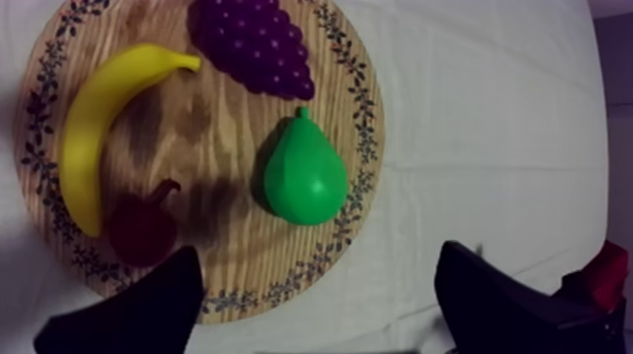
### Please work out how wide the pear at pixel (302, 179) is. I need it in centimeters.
6.5

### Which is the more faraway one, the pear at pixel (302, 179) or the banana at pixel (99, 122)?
pear

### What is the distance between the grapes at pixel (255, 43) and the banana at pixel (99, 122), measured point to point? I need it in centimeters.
12.5

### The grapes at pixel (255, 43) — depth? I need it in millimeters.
252

